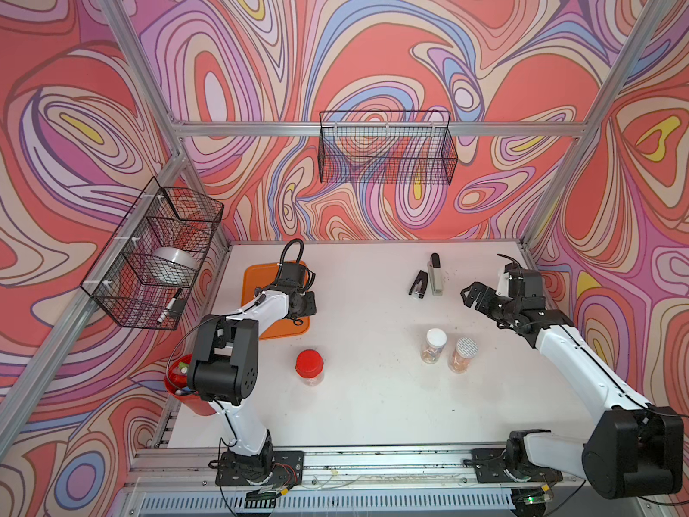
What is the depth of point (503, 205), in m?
1.154
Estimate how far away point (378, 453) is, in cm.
78.1
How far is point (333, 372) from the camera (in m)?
0.908
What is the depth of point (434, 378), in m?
0.895
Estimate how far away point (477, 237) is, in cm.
126.5
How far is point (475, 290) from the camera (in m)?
0.777
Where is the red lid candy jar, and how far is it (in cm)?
(308, 362), 82.2 cm
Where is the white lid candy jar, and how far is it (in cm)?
(437, 337), 84.3 cm
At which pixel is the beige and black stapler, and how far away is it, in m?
(434, 265), 1.092 m
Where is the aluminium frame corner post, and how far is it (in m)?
(562, 173), 1.018 m
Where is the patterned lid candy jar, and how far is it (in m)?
(466, 348), 0.821 m
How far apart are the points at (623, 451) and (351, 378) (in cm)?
61.7
